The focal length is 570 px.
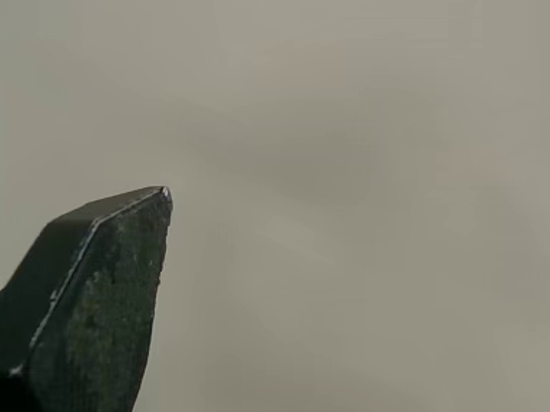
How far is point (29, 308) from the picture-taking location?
6.1 cm

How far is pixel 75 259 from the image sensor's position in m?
0.066

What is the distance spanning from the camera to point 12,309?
0.201 feet

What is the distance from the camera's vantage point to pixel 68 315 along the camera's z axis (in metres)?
0.062

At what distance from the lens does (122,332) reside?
0.075 meters

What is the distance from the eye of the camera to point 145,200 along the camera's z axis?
0.089 m

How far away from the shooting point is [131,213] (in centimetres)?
8.2

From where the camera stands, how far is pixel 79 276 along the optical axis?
65mm

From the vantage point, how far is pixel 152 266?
0.296 feet
